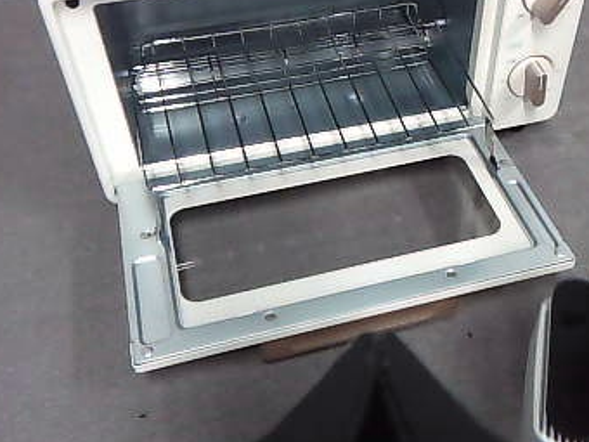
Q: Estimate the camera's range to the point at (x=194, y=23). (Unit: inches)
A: 27.5 inches.
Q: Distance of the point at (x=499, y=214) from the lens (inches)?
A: 21.5 inches.
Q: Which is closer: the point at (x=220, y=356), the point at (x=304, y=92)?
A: The point at (x=220, y=356).
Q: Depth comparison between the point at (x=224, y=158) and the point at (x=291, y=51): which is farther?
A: The point at (x=291, y=51).
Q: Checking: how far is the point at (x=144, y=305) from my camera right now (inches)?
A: 20.0 inches.
